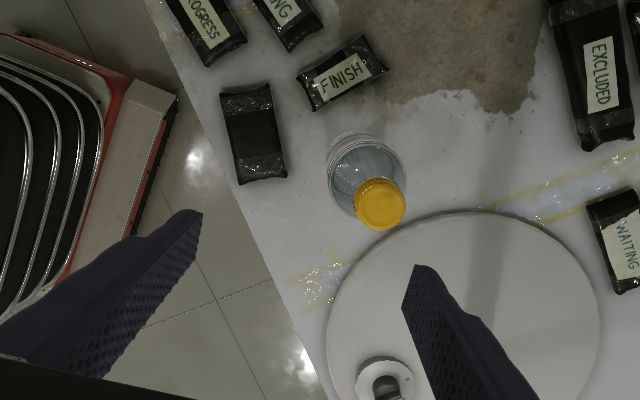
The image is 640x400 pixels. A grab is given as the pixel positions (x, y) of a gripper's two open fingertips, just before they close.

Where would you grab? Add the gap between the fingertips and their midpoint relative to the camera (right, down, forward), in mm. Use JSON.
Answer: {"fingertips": [[221, 140], [289, 128]], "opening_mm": 75, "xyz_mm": [-70, -71, 468]}

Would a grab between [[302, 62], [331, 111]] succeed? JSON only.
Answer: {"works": true}

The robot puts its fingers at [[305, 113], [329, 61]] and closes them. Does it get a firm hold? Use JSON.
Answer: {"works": false, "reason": "finger_hits_object"}

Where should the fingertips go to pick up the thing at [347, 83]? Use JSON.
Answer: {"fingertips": [[327, 44], [355, 100]]}

